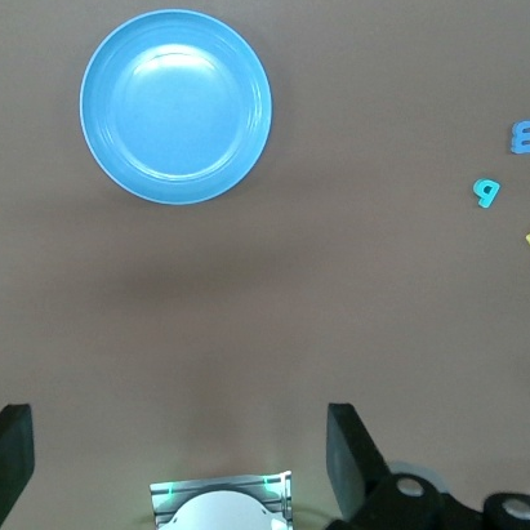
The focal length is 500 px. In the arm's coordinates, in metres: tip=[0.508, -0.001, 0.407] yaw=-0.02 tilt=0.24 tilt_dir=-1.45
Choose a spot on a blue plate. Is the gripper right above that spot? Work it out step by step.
Blue plate: at (176, 98)
Where the gripper would land: (189, 165)
Gap right in the picture ≈ -0.012 m
Gap up in the picture ≈ 0.072 m
Picture right, in the arm's axes = (cos(yaw), sin(yaw)) = (cos(-0.02), sin(-0.02)) = (1.000, -0.020)
Picture up, in the arm's axes = (-sin(yaw), cos(yaw)) = (0.020, 1.000)
Move = gap right × picture right + gap up × picture up = -0.012 × (1.000, -0.020) + 0.072 × (0.020, 1.000) = (-0.011, 0.072) m
Target = tip + move = (0.508, -0.001) + (-0.011, 0.072) = (0.497, 0.071) m
Distance to move = √((-0.011)² + 0.072²) = 0.073 m
Lined up (within 0.02 m)? 0.073 ≥ 0.02, so no
